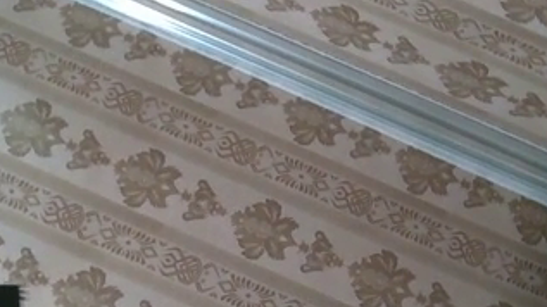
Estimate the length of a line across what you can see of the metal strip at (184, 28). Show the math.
Actual span ≈ 5.0 cm
Edges: (178, 44), (196, 1)
Span in the image = √((196 − 178)² + (44 − 1)²) = 47 px
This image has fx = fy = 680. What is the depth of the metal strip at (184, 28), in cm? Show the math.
Depth = focal length × actual span ÷ span in the image = 680 × 5.0 ÷ 47 = 72.3 cm
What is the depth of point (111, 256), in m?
0.700
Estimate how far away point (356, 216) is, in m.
0.727
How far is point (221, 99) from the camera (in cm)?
74.4
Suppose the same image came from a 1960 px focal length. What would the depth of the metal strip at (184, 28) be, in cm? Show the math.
Depth = focal length × actual span ÷ span in the image = 1960 × 5.0 ÷ 47 = 208.5 cm
